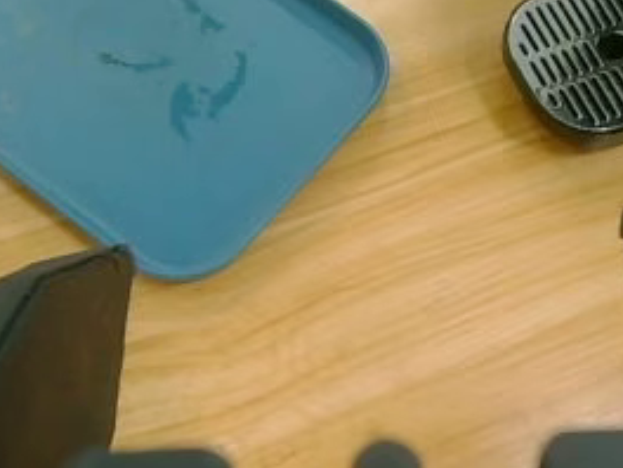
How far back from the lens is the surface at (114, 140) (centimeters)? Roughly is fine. 35
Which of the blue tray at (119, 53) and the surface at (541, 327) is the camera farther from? blue tray at (119, 53)
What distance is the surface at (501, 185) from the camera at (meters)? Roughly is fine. 0.34
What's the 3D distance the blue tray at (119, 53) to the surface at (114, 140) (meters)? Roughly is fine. 0.05
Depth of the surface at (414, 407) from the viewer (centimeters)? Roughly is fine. 30
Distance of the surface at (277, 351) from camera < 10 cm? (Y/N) N.
